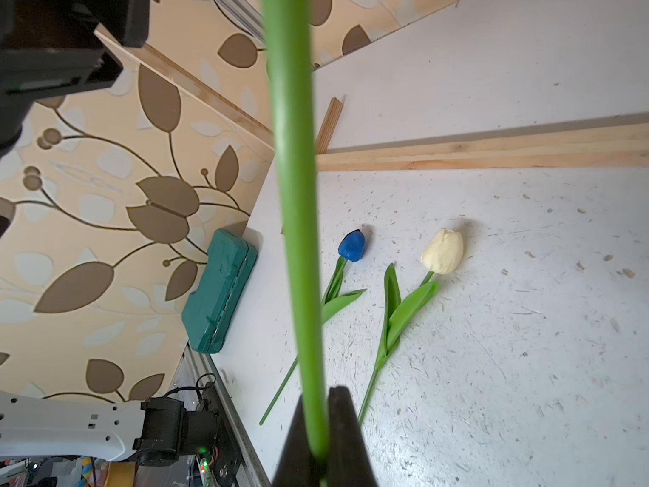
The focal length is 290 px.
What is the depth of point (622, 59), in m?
0.241
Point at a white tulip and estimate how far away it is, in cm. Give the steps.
Position in the image: (441, 257)
Opposite edges: (432, 271), (459, 233)
Size in pixels = sqrt((459 - 432)^2 + (271 - 233)^2) = 47 px
Physical size ≈ 4.3 cm
Depth = focal length * physical size / size in pixels = 290 * 4.3 / 47 = 26.5 cm
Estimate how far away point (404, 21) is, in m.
0.500
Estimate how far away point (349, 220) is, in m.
0.439
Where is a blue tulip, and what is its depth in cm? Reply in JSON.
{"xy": [351, 249], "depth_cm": 37.9}
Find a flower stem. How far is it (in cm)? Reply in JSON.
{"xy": [277, 394], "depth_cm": 44.1}
